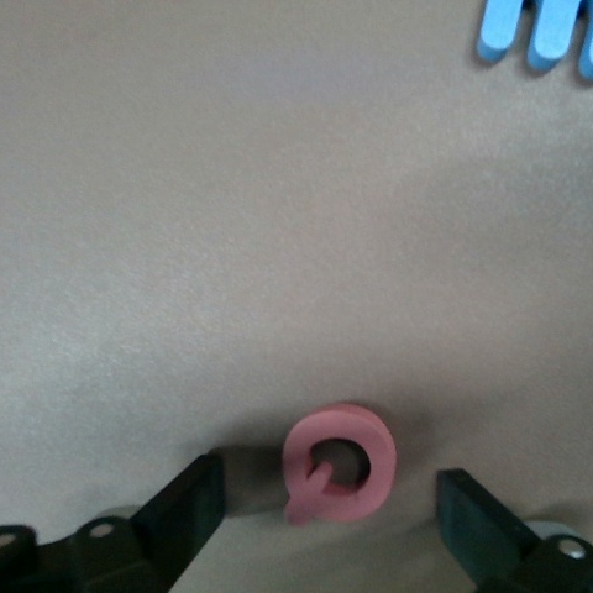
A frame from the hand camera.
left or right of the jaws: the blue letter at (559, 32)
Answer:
Right
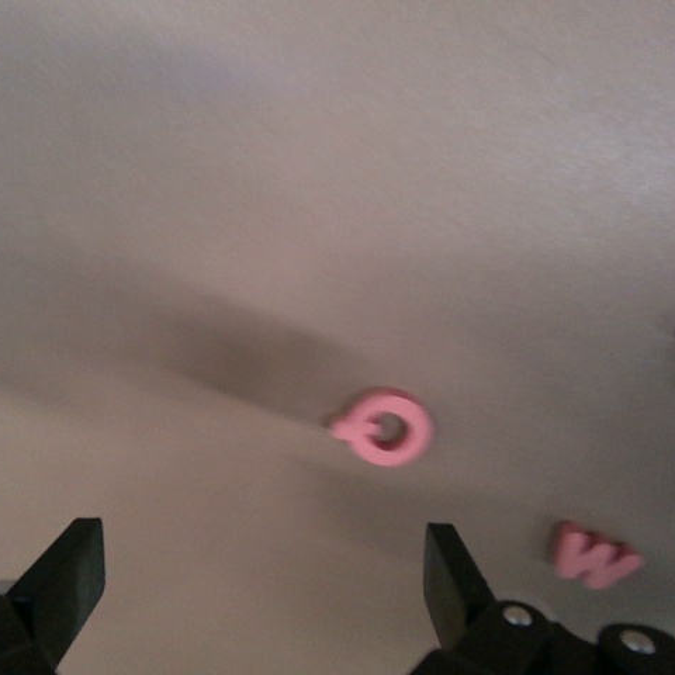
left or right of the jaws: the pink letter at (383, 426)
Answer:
Right
